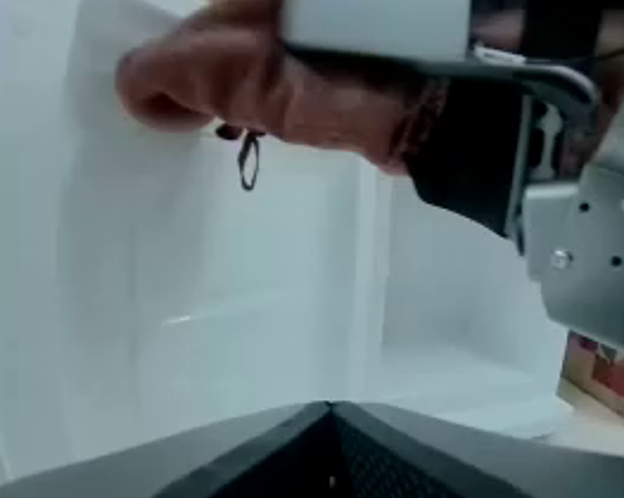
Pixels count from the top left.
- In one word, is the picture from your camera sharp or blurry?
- Blurry
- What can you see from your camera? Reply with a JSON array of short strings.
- ["human hand", "dark sleeve", "small dark loop", "white panelled surface", "white and grey device with screws", "dark gripper fingers", "part of a box with red on it"]
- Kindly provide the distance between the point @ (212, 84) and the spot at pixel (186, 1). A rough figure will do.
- Approximately 7 centimeters.
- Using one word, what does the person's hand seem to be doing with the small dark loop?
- Holding
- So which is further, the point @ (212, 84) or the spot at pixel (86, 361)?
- The spot at pixel (86, 361).
